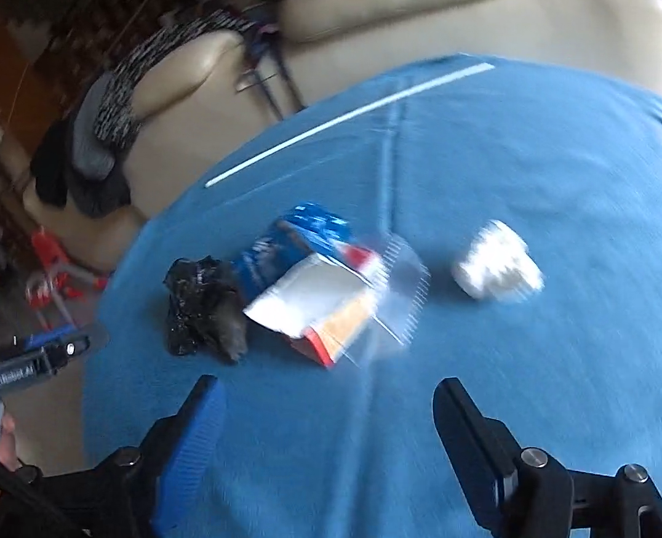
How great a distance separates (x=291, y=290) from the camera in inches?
8.55

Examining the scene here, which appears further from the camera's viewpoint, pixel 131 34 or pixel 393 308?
pixel 131 34

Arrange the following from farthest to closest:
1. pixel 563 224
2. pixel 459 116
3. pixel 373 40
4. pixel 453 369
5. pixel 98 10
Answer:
pixel 98 10
pixel 373 40
pixel 459 116
pixel 563 224
pixel 453 369

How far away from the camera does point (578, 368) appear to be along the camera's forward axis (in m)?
0.198

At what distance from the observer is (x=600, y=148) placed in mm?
330

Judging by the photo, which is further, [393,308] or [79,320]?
[79,320]

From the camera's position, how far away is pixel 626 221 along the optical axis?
0.834 feet

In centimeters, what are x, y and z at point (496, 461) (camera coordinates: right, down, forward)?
(3.7, 4.3, 7.1)

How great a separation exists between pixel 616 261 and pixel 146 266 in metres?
0.569

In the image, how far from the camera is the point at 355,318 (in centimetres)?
28.2

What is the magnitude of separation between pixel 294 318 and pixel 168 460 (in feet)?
0.517

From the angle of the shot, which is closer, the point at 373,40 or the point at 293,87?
the point at 373,40

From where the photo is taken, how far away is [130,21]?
251.3 centimetres

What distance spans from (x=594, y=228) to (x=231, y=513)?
0.359m

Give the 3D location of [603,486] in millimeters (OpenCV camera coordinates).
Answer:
(65, 51, 61)

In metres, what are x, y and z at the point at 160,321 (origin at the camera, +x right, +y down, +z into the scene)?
(-0.197, 0.059, 0.402)

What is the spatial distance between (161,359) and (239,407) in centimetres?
12.8

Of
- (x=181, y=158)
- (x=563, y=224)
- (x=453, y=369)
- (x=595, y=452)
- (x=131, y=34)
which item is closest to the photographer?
(x=595, y=452)

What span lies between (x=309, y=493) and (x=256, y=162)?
1.759 ft

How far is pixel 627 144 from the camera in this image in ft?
1.041

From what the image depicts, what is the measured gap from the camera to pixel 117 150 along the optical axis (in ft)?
3.179

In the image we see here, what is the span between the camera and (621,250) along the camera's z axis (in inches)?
9.41
